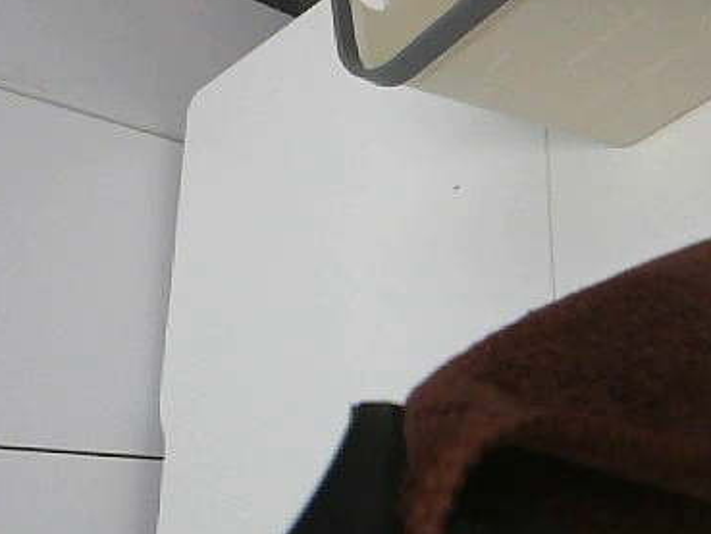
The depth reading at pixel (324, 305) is 87 centimeters.
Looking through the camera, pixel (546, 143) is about 68 centimeters away.
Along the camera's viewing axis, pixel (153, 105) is 123 centimeters out.
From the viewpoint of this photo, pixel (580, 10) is 47 centimeters away.
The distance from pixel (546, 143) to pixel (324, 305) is 28 centimeters.
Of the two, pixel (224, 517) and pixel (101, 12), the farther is pixel (101, 12).
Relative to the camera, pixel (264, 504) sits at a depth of 89 centimeters.
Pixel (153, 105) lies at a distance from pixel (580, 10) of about 85 centimeters.
